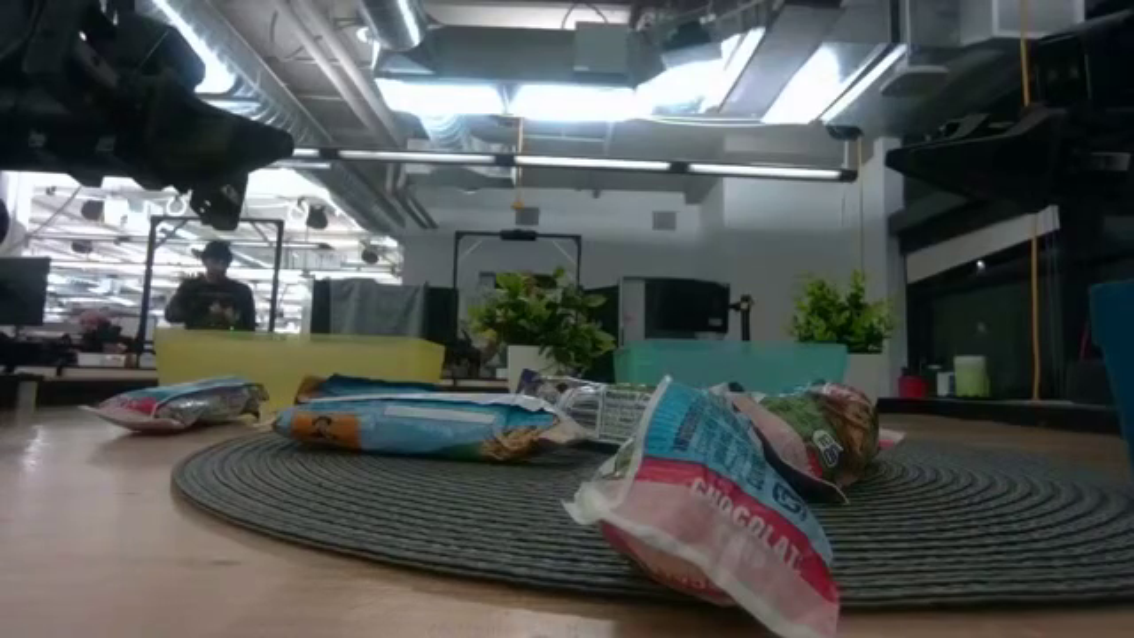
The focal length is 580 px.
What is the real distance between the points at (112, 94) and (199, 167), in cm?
6.1
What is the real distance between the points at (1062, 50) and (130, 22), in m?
0.60
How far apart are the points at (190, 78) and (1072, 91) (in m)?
0.60
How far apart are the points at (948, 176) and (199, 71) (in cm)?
52.6
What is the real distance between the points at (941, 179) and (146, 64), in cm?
52.7
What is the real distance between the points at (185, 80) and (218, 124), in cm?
8.2
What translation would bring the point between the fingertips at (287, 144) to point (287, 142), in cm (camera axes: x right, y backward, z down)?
0.2, 0.4, 0.0
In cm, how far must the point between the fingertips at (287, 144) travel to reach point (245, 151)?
2.6
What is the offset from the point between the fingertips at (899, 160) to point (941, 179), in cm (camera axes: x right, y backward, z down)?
1.6, 2.0, 1.8
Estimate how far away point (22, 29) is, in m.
0.37
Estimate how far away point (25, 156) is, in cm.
36.8
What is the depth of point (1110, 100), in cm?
34.9
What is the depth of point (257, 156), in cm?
38.8
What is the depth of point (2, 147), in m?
0.36
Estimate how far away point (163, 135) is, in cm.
35.8
